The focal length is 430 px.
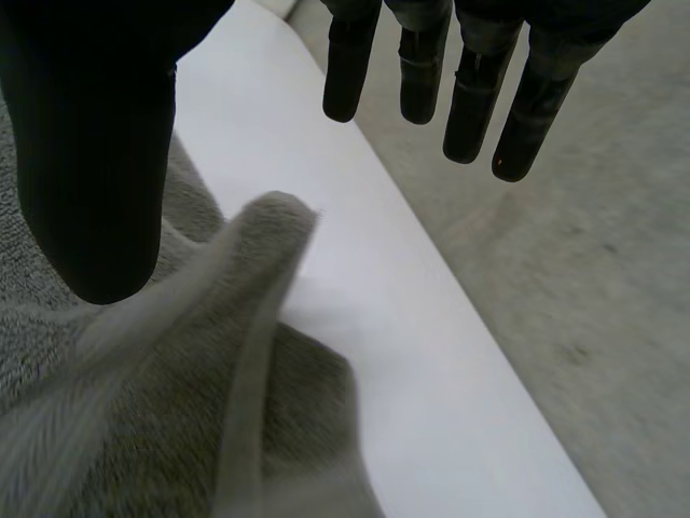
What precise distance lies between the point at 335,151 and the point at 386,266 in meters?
0.20

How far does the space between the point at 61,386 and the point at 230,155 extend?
0.26 meters

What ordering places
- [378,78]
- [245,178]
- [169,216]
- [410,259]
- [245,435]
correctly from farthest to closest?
[378,78] > [410,259] > [245,178] > [169,216] > [245,435]

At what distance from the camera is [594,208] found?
0.47 meters

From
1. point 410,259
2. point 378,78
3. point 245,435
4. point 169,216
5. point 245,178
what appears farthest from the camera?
point 378,78

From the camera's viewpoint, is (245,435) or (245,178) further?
(245,178)

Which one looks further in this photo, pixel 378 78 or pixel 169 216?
pixel 378 78

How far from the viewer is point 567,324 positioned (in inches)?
18.90

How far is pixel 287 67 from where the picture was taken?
662mm

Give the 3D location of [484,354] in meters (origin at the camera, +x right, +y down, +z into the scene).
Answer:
(0.165, 0.114, 0.488)

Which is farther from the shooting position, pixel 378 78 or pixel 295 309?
pixel 378 78

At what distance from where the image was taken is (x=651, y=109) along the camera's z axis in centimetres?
44.0

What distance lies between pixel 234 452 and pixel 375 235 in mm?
320

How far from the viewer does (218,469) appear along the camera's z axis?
0.20 m

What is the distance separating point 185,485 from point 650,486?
46.5 centimetres

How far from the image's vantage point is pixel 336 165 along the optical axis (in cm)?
54.6

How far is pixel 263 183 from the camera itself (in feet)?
1.31

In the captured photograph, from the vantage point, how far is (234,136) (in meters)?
0.42

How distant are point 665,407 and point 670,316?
9.0 cm

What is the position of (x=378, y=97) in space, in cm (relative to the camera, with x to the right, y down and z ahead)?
(6.1, -25.4, 68.2)

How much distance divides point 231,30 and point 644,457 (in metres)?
0.72

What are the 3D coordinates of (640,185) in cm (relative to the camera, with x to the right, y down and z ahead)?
(31.5, -7.4, 44.2)

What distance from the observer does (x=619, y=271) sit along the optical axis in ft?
1.48
